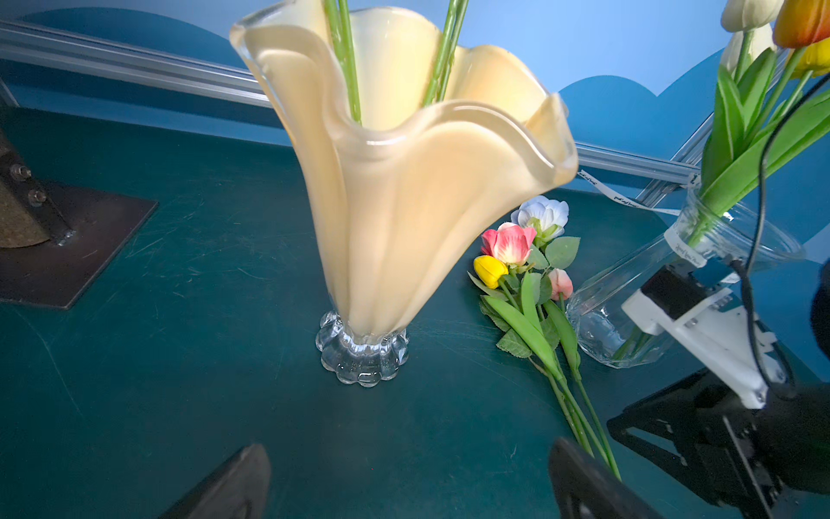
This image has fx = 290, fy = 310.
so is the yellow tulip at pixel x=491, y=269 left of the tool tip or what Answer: No.
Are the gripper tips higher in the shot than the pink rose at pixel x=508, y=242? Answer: No.
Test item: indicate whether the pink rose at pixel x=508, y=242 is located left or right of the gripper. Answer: Right.
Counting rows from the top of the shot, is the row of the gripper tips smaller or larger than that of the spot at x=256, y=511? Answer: Smaller.
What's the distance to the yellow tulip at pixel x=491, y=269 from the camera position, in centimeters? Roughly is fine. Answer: 35 centimetres.
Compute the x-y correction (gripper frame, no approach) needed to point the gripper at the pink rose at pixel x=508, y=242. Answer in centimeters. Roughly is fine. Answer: Right: 12 centimetres / down: 4 centimetres.
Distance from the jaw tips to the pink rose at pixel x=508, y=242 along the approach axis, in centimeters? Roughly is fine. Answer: 28 centimetres.
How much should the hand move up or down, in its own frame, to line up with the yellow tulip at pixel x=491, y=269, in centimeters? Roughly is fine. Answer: Down: 6 centimetres.
